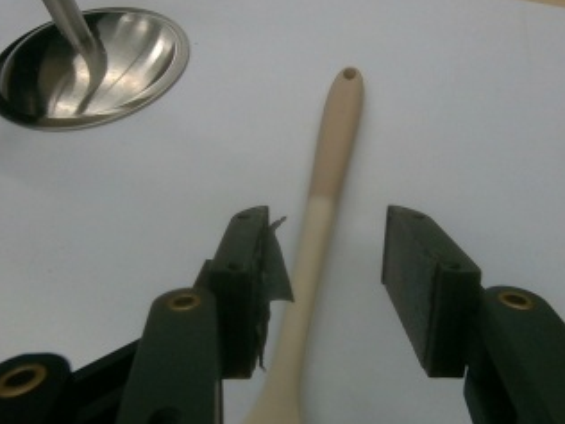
What's the camera's distance to the wooden handle seen at (320, 203), in cm?
21.1
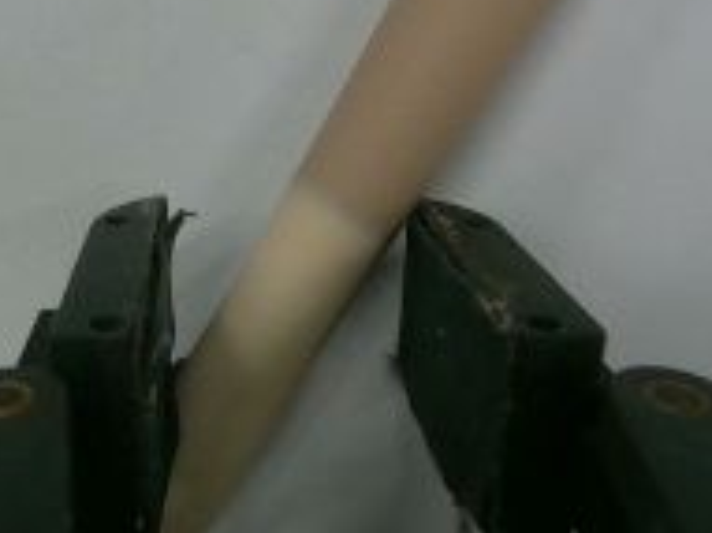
What's the camera's distance to the handle seen at (400, 113), in cm?
9.5
